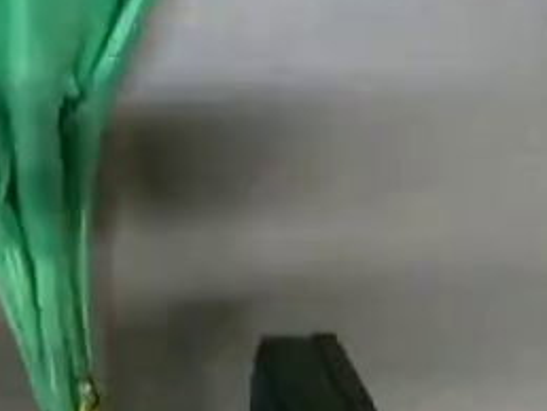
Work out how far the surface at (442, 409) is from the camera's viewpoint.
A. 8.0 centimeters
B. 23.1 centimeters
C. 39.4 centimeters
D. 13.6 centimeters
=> B
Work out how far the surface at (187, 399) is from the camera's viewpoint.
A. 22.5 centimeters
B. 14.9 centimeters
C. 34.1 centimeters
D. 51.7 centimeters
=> A
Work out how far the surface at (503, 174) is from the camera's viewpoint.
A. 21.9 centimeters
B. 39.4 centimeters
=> A
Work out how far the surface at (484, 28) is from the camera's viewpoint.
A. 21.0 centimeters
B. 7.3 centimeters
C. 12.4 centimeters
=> A
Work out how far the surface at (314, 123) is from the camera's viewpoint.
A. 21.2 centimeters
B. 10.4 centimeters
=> A
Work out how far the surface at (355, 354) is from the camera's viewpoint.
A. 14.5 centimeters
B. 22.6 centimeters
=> B
